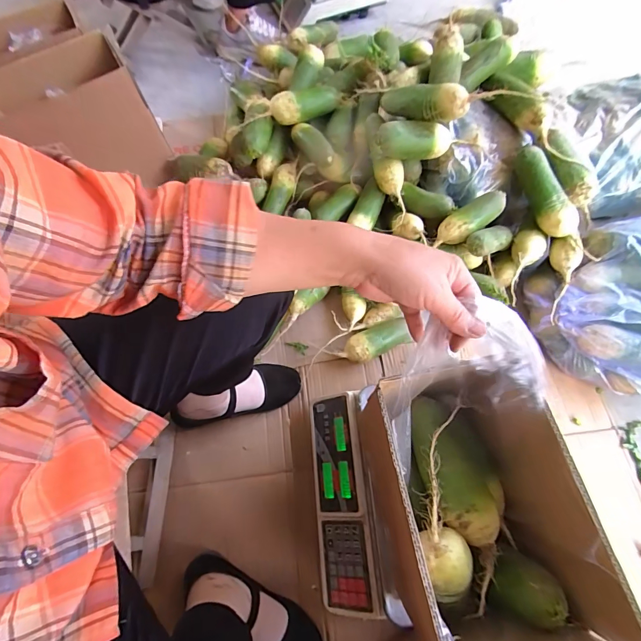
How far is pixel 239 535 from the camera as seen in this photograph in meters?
0.625

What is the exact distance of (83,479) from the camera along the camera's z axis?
272mm

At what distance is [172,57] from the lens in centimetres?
115.9

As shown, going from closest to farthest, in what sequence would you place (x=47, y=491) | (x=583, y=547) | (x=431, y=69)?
(x=47, y=491) < (x=583, y=547) < (x=431, y=69)

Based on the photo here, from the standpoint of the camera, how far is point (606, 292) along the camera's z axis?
674 millimetres

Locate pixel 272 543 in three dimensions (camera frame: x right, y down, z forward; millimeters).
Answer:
(-83, 386, 624)

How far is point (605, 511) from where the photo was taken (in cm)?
62.7

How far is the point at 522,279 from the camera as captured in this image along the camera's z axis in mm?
782

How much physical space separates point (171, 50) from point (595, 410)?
152.9 centimetres

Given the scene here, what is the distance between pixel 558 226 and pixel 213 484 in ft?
2.654

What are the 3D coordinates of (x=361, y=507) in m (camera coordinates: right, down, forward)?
(0.064, 0.291, 0.560)

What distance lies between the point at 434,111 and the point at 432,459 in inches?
24.39

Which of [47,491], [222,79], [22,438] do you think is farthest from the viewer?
[222,79]

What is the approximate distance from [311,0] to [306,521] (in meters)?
1.497

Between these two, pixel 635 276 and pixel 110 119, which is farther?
pixel 110 119

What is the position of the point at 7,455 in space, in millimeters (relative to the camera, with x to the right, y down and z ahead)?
(-182, 78, 210)

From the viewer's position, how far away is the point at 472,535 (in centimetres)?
38.0

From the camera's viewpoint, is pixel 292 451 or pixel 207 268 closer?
pixel 207 268

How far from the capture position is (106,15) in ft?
3.345

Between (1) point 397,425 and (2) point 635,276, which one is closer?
(1) point 397,425

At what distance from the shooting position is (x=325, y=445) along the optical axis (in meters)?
0.630

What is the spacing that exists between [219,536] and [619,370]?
0.768 m

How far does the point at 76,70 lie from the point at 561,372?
1.134 m
